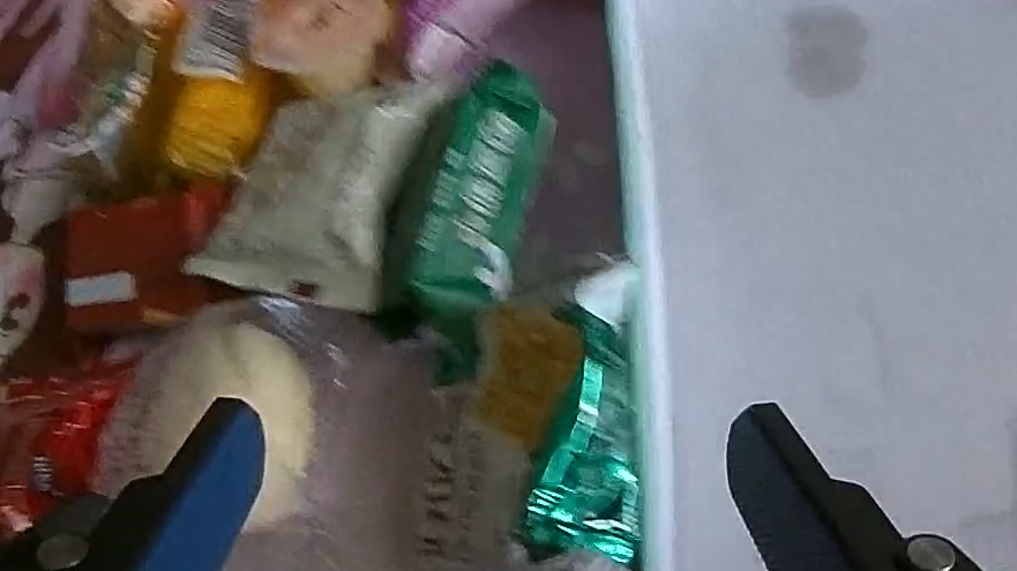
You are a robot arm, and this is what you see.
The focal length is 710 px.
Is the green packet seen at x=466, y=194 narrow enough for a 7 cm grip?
yes
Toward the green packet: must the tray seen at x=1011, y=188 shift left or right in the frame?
left
